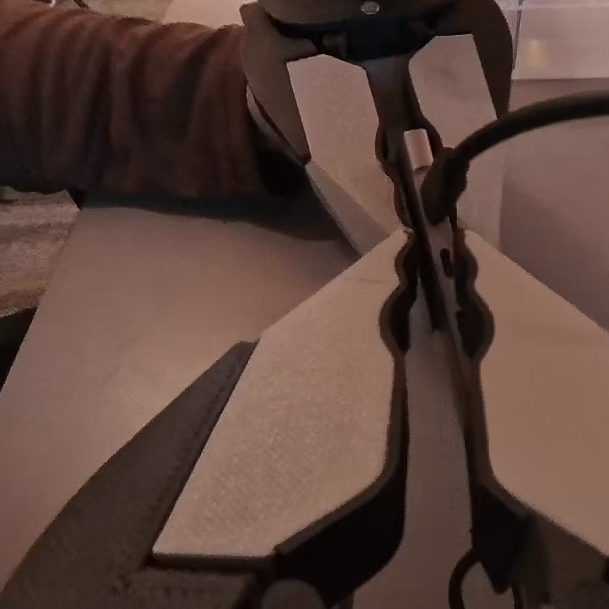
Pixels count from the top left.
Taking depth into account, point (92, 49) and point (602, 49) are 28.5 cm apart.
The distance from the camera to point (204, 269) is 31.1 cm.
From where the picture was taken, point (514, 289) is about 10.2 cm away.
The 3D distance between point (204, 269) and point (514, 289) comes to 22.6 cm.
